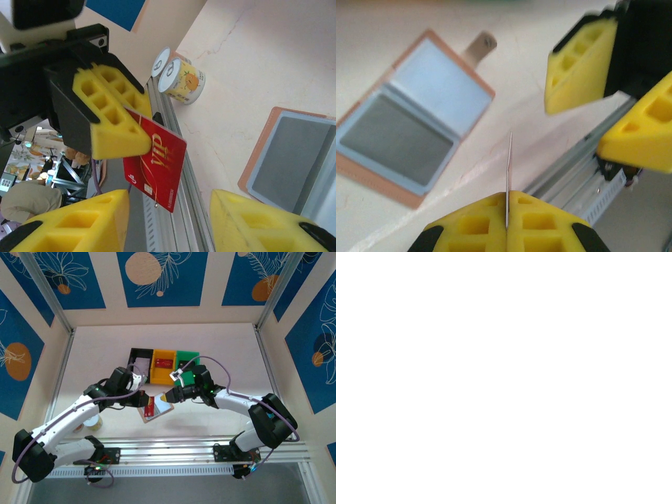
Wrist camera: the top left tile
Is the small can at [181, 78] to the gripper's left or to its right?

With respect to the fingers, the small can at [181, 78] is located on the right.

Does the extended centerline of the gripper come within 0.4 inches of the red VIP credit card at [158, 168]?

nope

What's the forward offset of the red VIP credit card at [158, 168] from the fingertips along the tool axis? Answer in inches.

Along the gripper's pointing direction, the red VIP credit card at [158, 168] lies ahead of the fingertips by 1.8 inches.

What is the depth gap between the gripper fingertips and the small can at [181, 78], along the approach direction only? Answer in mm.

In the gripper's forward direction, the gap from the tips to the small can at [181, 78] measures 306 millimeters.

